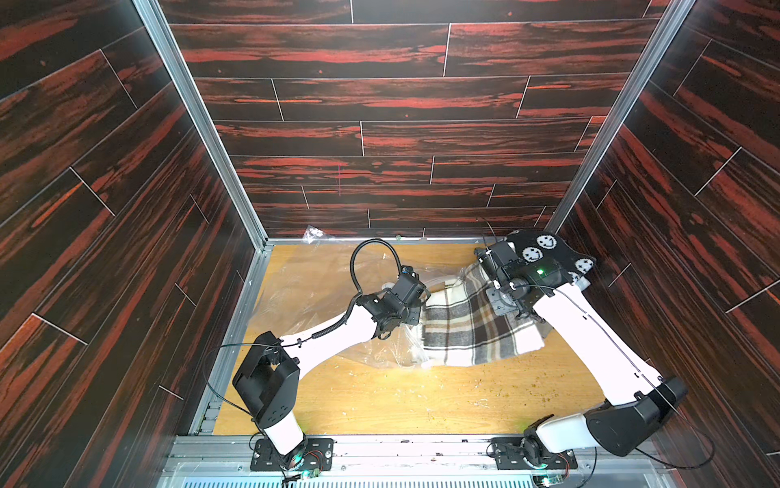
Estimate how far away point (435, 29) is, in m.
0.697
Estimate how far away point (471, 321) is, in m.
0.883
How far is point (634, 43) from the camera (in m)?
0.736
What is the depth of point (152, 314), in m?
0.701
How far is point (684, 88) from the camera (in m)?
0.674
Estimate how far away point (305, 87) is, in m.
0.793
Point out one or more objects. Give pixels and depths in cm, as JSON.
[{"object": "aluminium front rail", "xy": [357, 462], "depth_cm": 74.4}]
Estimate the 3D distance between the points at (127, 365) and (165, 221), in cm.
34.4
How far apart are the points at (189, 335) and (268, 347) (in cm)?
52.8
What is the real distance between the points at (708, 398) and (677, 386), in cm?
37.6
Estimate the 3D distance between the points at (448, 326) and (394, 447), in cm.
36.8
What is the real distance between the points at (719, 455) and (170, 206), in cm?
135.9
